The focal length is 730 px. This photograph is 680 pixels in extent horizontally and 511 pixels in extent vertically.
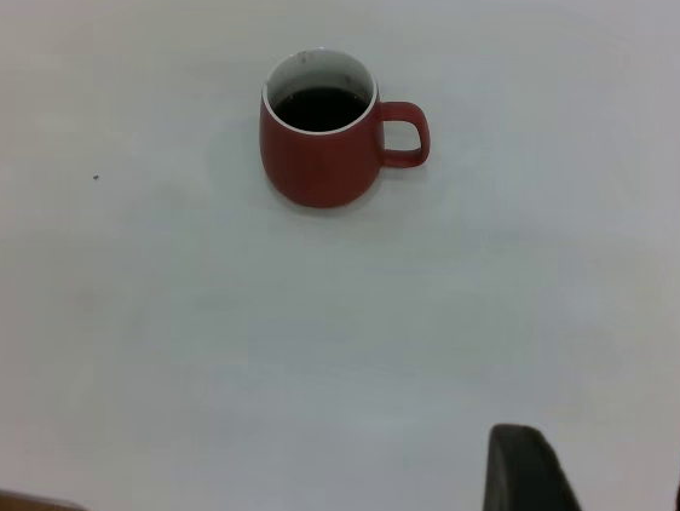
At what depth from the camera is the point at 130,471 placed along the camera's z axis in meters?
0.467

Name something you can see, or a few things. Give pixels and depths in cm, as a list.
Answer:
- red cup (316, 164): 51.7 cm

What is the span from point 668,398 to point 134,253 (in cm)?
38.8

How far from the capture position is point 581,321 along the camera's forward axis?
0.527 m

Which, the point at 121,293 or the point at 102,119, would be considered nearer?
the point at 121,293

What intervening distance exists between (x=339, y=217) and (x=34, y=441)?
0.265 meters

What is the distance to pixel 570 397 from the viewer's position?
1.638ft

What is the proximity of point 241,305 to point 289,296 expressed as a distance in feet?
0.117

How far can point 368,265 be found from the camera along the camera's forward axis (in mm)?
546

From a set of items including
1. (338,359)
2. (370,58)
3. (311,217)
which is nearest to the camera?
(338,359)

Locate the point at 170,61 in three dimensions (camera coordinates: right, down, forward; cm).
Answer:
(-14.7, -16.8, 64.1)

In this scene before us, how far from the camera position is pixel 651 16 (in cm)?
68.1

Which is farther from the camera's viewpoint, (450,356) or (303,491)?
(450,356)

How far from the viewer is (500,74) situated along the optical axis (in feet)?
2.107

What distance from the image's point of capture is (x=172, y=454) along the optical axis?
0.473 metres

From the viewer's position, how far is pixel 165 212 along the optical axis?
566 mm

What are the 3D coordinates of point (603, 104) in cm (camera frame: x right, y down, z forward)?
(21.9, -12.5, 62.8)

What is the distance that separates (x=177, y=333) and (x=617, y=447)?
30.4 cm
